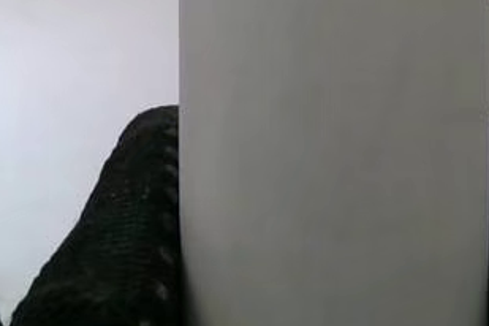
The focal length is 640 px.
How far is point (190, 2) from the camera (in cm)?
6.5
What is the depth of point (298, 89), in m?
0.057
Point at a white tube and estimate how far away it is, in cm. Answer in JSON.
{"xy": [336, 114], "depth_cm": 5.7}
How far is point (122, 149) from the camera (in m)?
0.079
